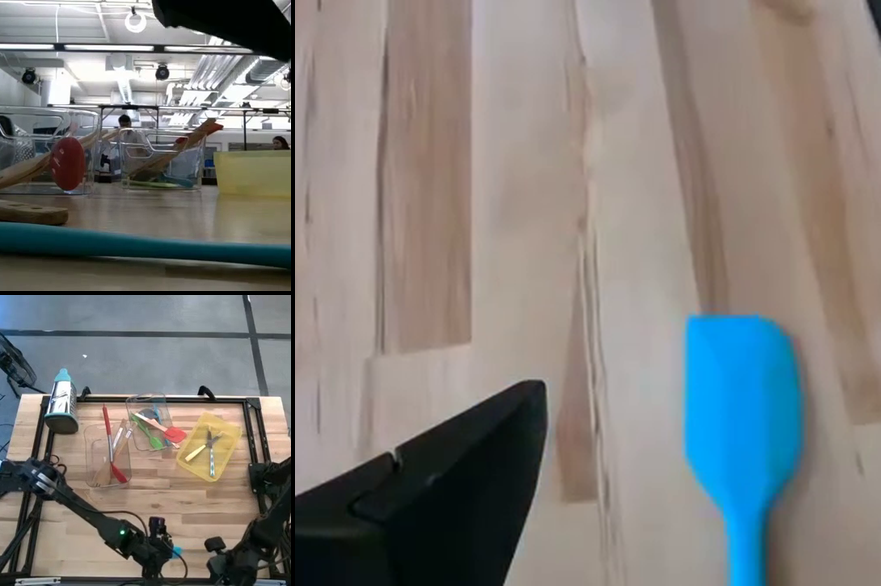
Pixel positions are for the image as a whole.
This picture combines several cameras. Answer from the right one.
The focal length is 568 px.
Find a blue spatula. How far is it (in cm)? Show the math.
Position in the image: (738, 420)
Opposite edges: (692, 472), (794, 472)
Size in pixels = 794 - 692 = 102 px
Physical size ≈ 3.3 cm
Depth = focal length × physical size / size in pixels = 568 × 3.3 / 102 = 18.4 cm
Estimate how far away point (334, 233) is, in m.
0.25
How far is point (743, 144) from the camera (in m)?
0.25
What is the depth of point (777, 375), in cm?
19.3
